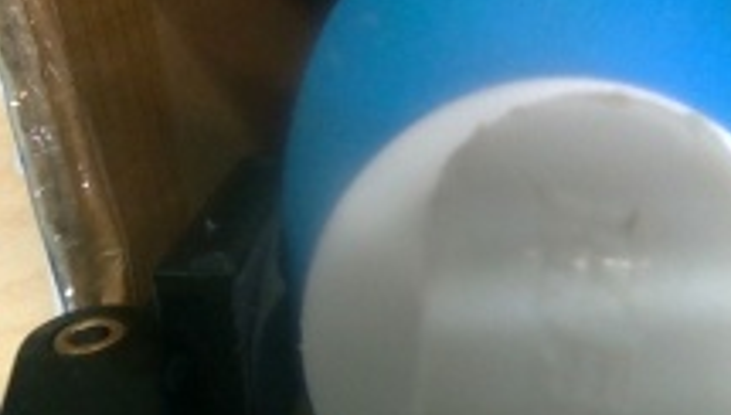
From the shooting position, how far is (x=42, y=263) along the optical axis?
11.67 inches

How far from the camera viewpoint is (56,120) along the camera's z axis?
85mm

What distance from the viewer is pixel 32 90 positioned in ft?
0.274

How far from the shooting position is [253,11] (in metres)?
0.135

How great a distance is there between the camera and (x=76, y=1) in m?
0.089

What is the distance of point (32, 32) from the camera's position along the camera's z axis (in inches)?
3.25

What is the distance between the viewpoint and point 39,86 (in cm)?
8.4
